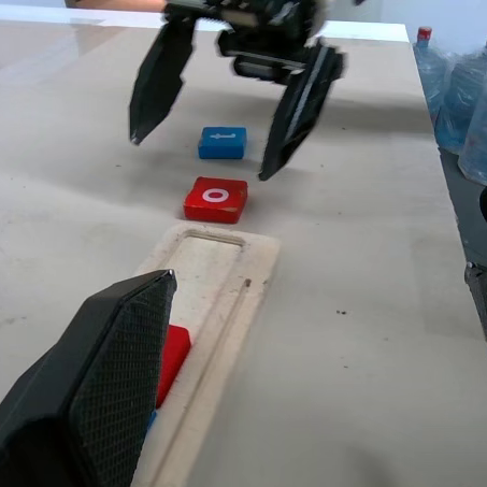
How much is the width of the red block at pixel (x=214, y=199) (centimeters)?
about 3.2 cm
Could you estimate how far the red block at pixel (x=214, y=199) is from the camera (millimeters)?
about 233 mm
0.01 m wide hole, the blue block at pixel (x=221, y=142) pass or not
nope
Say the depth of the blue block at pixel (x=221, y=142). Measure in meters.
about 0.281 m
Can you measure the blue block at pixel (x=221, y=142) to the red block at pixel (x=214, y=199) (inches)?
about 2.6 in
